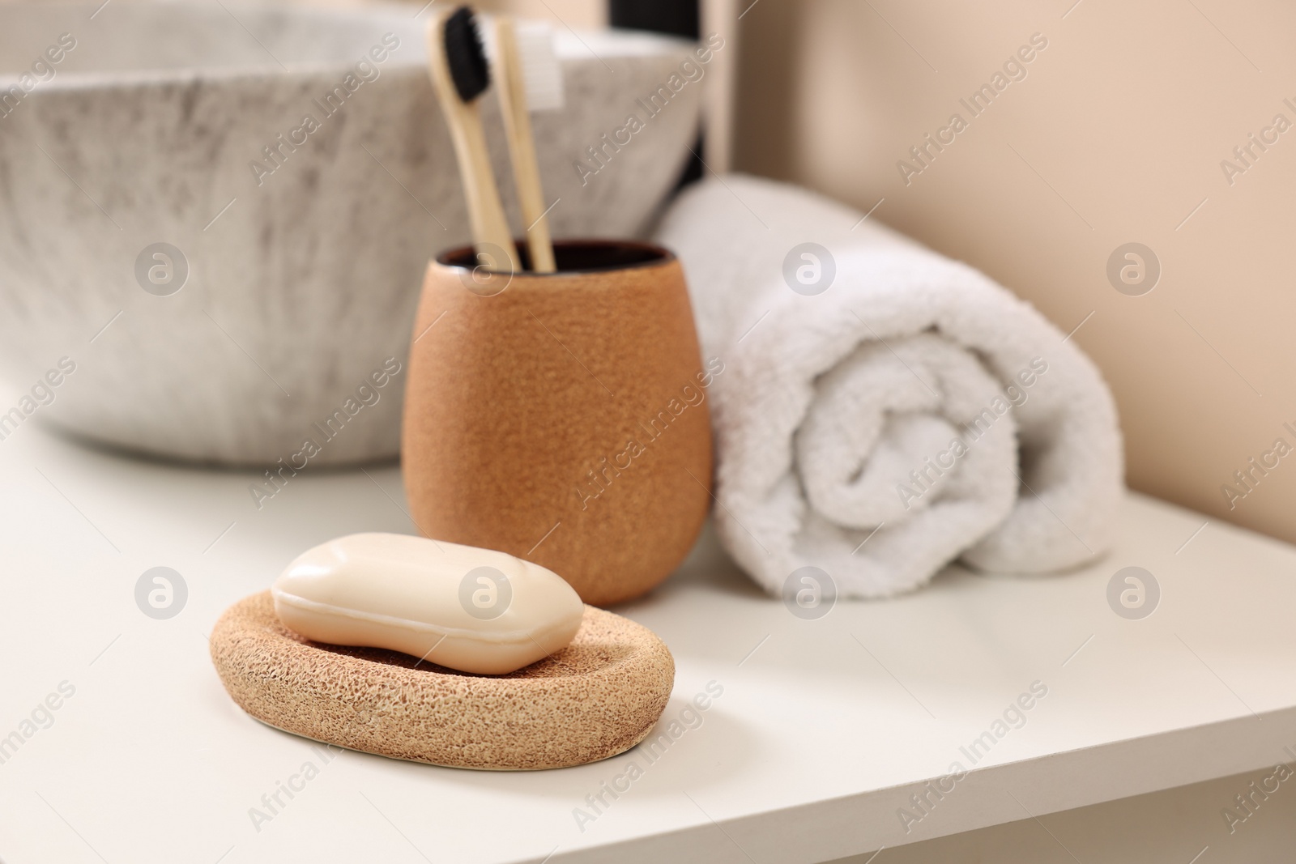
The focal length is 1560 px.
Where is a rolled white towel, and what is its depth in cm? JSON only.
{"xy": [887, 401], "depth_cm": 49.5}
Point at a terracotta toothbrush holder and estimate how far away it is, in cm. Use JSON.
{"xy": [563, 414], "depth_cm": 46.8}
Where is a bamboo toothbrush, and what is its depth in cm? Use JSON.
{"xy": [516, 106], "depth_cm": 52.3}
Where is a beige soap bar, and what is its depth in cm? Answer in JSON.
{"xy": [429, 602], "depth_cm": 41.5}
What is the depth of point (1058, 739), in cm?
41.7
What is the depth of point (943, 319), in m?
0.50
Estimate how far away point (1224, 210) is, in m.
0.52
